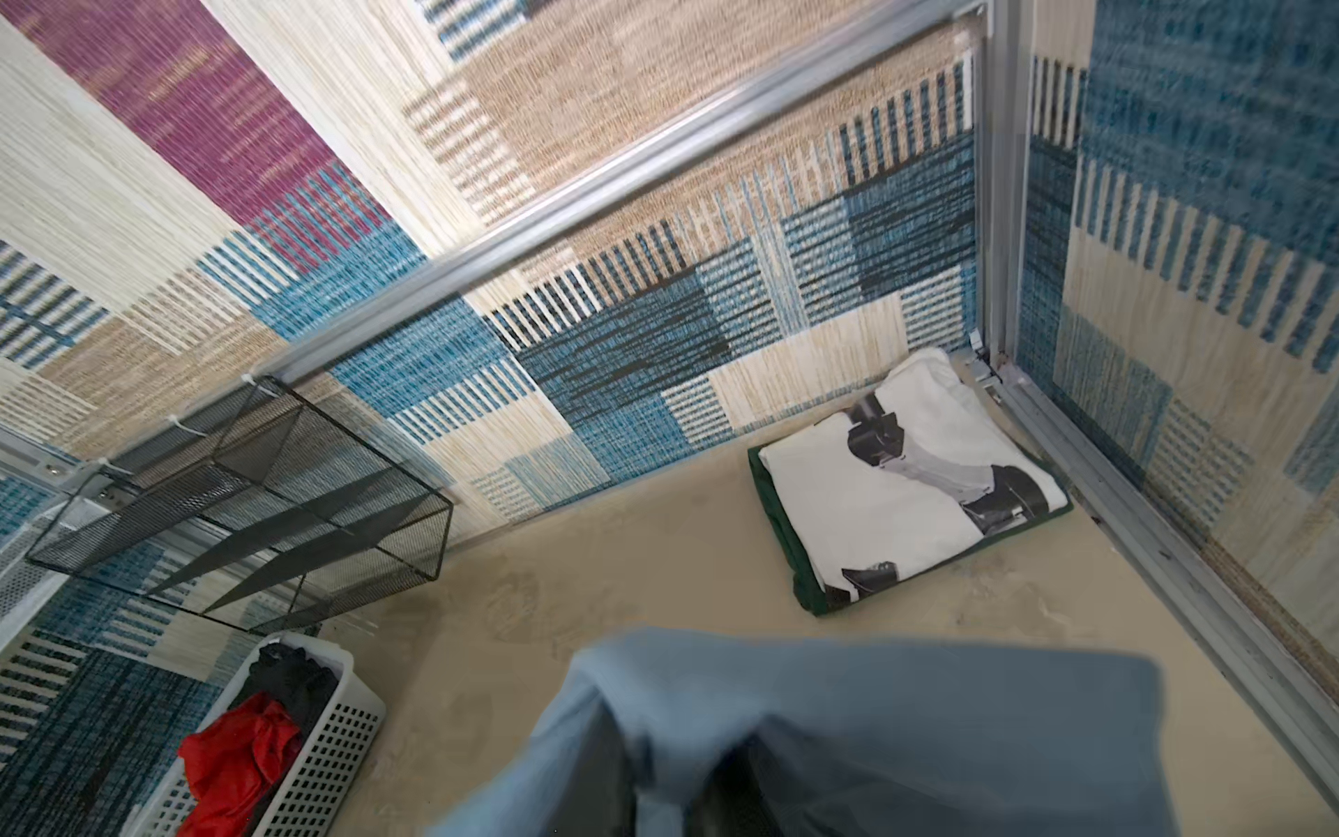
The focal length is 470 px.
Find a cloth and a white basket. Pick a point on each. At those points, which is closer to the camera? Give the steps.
Cloth: at (904, 480), depth ≈ 48.4 cm
White basket: at (318, 777), depth ≈ 55.9 cm
Depths: 48.4 < 55.9
Answer: cloth
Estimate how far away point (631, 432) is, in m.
0.702
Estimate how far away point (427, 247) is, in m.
0.503
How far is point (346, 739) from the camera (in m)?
0.597
